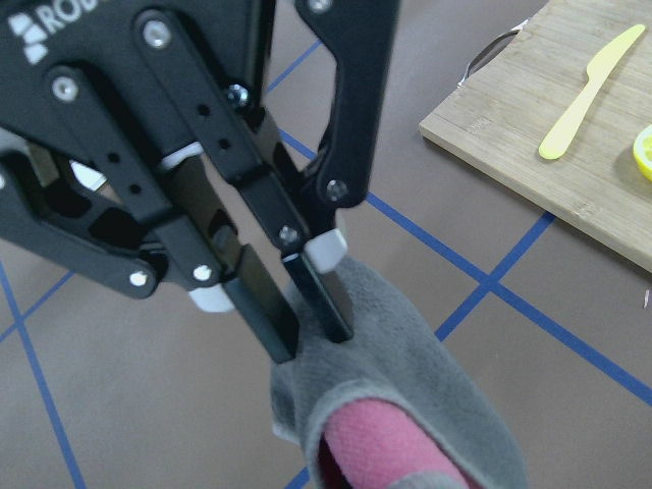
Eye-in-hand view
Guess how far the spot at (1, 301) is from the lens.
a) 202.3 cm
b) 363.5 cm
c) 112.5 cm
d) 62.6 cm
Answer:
d
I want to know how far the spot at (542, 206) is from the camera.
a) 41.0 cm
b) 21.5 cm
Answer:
a
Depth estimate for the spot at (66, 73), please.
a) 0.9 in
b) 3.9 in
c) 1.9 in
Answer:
b
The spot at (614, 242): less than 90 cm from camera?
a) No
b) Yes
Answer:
b
